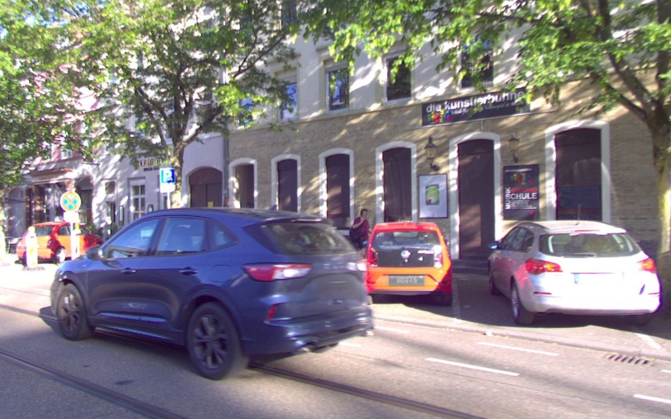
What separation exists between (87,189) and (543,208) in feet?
72.7

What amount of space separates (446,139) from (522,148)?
6.89 feet

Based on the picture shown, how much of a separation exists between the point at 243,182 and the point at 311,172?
160 inches

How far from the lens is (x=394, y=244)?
5.26 m

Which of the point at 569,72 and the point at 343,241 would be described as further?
the point at 569,72

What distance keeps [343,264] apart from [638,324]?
5535mm

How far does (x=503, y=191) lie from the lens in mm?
14609

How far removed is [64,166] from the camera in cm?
2840

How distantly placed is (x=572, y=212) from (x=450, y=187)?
3126 mm

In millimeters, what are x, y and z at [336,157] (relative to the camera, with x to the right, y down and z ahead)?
(4, -1676, 17777)

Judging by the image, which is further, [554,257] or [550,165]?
[550,165]

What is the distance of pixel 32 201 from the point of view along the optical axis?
30132mm

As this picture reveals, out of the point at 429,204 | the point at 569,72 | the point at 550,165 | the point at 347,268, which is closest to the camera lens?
the point at 347,268

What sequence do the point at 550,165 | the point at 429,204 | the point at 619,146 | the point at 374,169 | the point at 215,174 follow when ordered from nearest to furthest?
the point at 619,146 < the point at 550,165 < the point at 429,204 < the point at 374,169 < the point at 215,174

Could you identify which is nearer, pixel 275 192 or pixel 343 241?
pixel 343 241

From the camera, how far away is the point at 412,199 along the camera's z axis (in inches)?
633

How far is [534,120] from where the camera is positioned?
14.2 meters

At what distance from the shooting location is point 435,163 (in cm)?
1568

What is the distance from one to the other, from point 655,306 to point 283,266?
17.5ft

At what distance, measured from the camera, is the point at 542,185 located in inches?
555

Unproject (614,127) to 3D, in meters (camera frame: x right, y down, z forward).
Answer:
(6.43, -1.86, 13.20)

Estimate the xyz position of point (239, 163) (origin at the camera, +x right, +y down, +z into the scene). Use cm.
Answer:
(-371, -170, 2037)

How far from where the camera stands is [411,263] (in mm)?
5117
